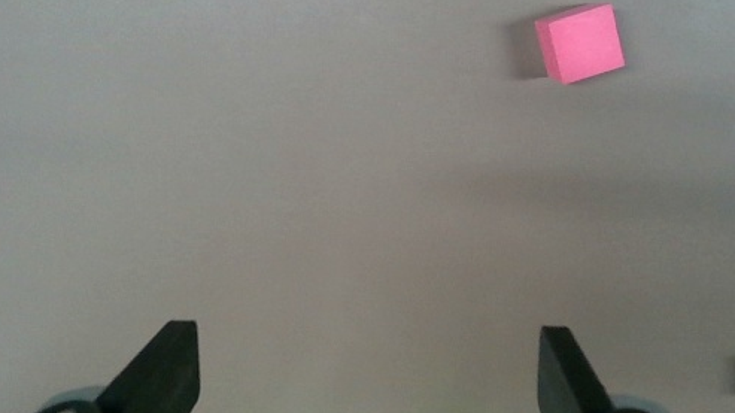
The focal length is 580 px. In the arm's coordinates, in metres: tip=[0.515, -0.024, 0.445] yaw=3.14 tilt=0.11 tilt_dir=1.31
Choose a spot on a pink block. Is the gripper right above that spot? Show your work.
Pink block: at (577, 38)
Going straight down, the gripper lands at: (407, 117)
Error right in the image ≈ 0.157 m
Error up in the image ≈ 0.081 m
Image right, in the arm's axes = (cos(yaw), sin(yaw)) = (cos(3.14), sin(3.14)) = (-1.000, 0.002)
Image up, in the arm's axes = (-sin(yaw), cos(yaw)) = (-0.002, -1.000)
Move = error right · image right + error up · image up = 0.157 · (-1.000, 0.002) + 0.081 · (-0.002, -1.000) = (-0.157, -0.081) m
Target = tip + move = (0.515, -0.024) + (-0.157, -0.081) = (0.358, -0.105) m
Distance to move = √((-0.157)² + (-0.081)²) = 0.177 m
Lined up (within 0.02 m)? 0.177 ≥ 0.02, so no
